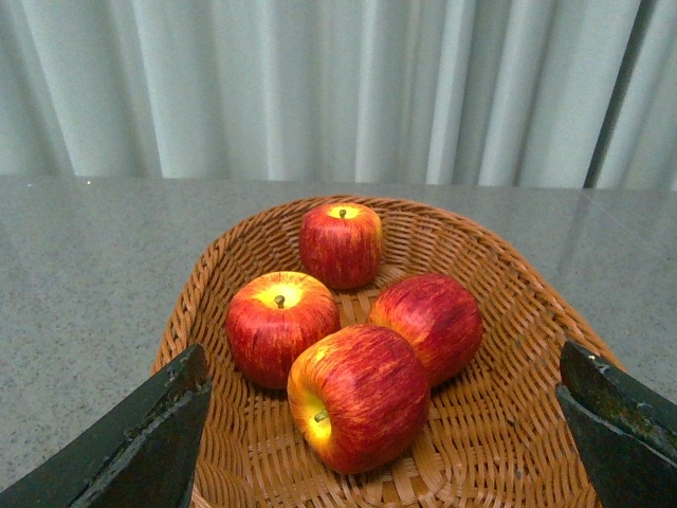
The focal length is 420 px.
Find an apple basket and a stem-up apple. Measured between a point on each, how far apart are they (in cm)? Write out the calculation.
Apple basket: at (497, 423), depth ≈ 24.9 cm
Stem-up apple: at (280, 326), depth ≈ 23.5 cm
Gap in the image plane ≈ 14.0 cm
Depth gap = 24.9 - 23.5 = 1.4 cm
Total distance = sqrt(gap in the image plane^2 + depth gap^2) = sqrt(14.0^2 + 1.4^2) = 14.1 cm
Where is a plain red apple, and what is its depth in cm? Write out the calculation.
Position in the image: (430, 324)
Opposite edges: (397, 283), (469, 360)
Size in pixels = sqrt((469 - 397)^2 + (360 - 283)^2) = 105 px
Actual size ≈ 6.4 cm
Depth = focal length * actual size / size in pixels = 420 * 6.4 / 105 = 25.6 cm
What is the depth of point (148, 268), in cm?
41.7
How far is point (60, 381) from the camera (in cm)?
28.6
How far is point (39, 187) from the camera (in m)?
0.60
